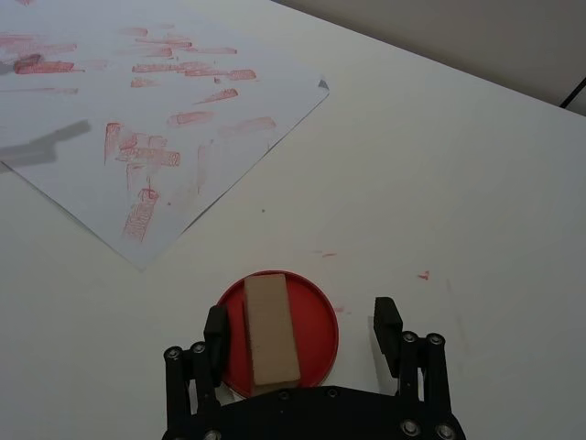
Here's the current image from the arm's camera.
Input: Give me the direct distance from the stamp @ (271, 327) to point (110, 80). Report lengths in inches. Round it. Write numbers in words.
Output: nine inches
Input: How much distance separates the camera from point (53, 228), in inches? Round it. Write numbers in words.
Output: eight inches
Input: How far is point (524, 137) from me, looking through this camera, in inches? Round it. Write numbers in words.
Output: twelve inches
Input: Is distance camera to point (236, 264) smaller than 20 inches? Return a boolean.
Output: true
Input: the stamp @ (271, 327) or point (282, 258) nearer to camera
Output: the stamp @ (271, 327)
